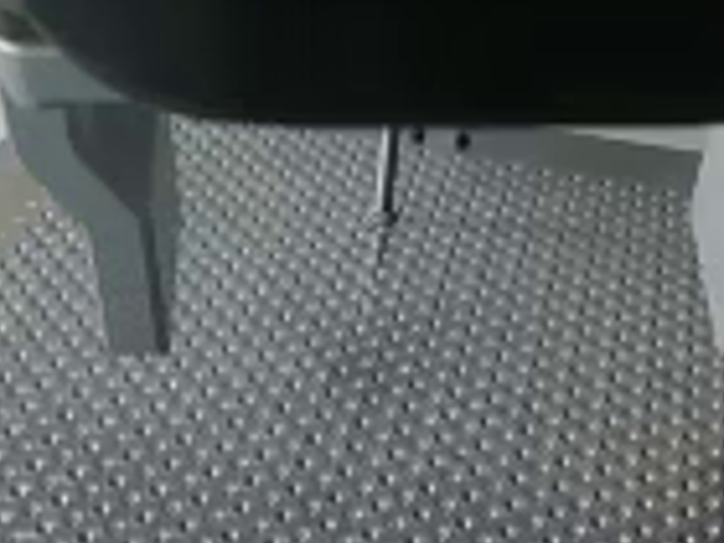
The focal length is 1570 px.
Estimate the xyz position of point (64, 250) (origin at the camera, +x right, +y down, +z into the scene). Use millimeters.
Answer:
(-170, -12, 894)

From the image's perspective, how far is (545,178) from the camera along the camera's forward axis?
1020mm

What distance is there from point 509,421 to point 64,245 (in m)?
0.283

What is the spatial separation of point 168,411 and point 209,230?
0.179 meters

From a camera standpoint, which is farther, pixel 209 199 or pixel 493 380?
pixel 209 199

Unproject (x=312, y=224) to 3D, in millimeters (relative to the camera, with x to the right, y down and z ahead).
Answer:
(-30, -28, 944)

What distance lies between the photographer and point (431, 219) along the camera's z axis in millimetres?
960

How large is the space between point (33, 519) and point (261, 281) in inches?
9.05

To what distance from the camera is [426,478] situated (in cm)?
75.1

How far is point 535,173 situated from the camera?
3.356ft

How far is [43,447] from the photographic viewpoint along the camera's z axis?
748mm

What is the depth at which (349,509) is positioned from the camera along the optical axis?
72.6cm

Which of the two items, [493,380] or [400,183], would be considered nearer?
[493,380]

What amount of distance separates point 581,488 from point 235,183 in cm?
33.1

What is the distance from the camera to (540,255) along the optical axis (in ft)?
3.065

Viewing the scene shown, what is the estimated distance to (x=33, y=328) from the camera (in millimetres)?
829

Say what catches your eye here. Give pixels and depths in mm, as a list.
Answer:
- thin post (385, 183): 937 mm
